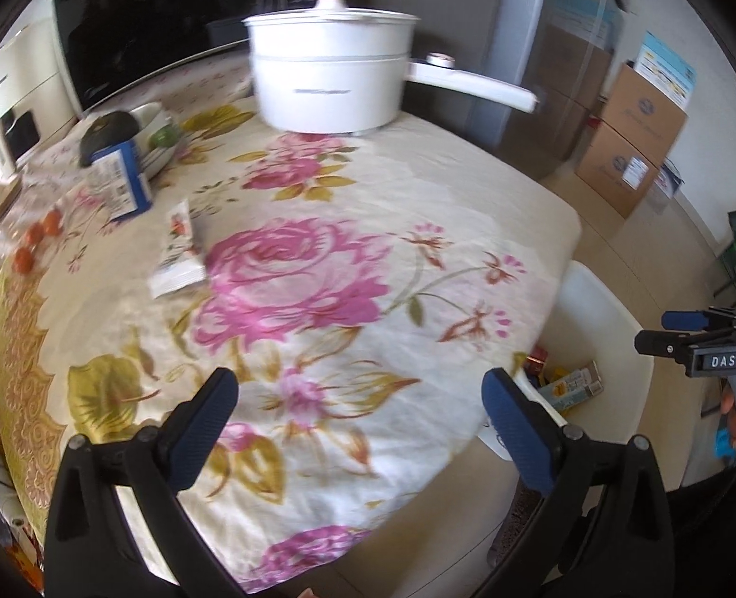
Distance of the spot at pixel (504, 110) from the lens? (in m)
Approximately 0.385 meters.
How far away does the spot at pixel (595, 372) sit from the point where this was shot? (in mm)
The camera is 349 millimeters from the spot at pixel (595, 372).
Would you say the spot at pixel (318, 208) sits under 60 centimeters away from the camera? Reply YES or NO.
YES
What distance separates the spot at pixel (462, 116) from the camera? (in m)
Its depth is about 0.463 meters.
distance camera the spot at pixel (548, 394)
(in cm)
Close to 40.6 centimeters.
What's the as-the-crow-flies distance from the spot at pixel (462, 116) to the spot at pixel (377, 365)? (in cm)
Roughly 50.9 centimeters in a straight line.
